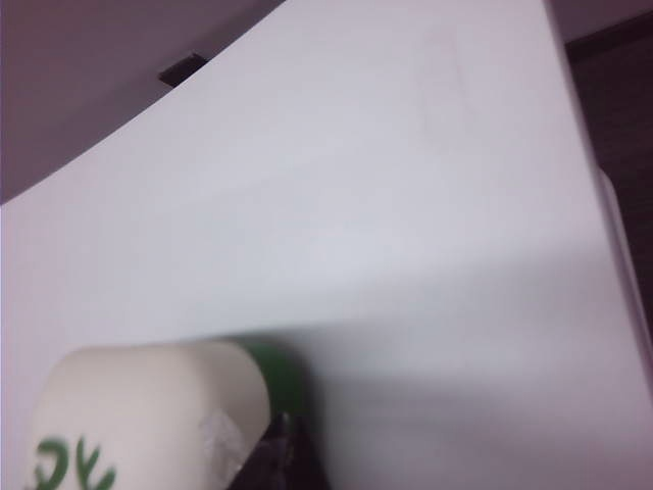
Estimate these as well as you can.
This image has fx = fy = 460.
> For the log: distance between the point at (x=513, y=464) and the point at (x=111, y=458)? I need it in centimetres. Format: JSON
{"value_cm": 10.9}
> For the log: distance between the point at (x=329, y=155) and the point at (x=121, y=135)? I need it in centimetres. Format: JSON
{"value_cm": 15.1}
> For the log: distance between the point at (x=401, y=427) and the point at (x=457, y=226)? I need it in centimetres. Format: JSON
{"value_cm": 6.6}
